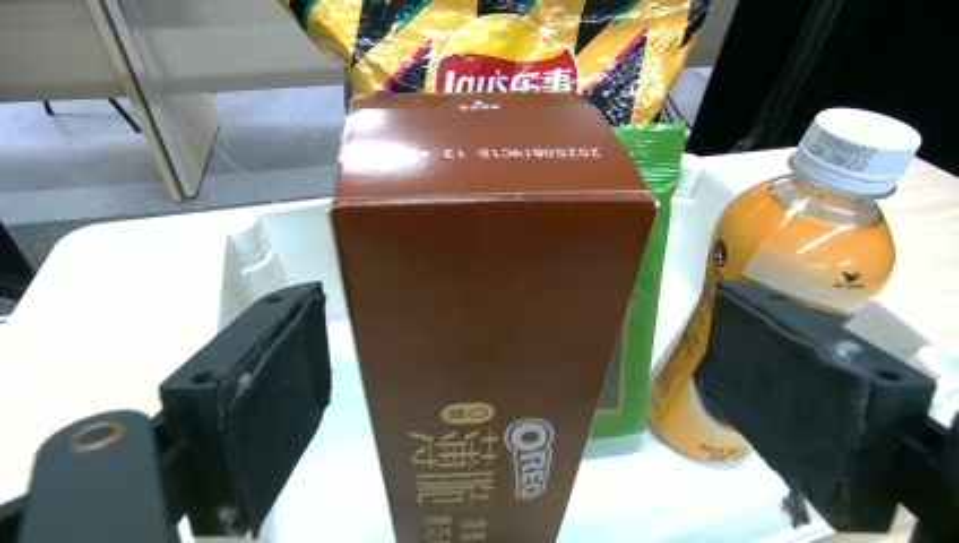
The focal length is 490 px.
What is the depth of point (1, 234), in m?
0.95
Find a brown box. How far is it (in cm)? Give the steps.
Location: (487, 340)
Edges: (351, 317), (623, 317)
Apparent span = 623 - 351 = 272 px
Actual span ≈ 5.2 cm
Distance from the camera = focal length × actual span / apparent span = 490 × 5.2 / 272 = 9.4 cm
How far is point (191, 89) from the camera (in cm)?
135.0
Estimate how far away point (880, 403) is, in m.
0.06
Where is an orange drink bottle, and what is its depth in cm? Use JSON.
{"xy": [810, 247], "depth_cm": 16.6}
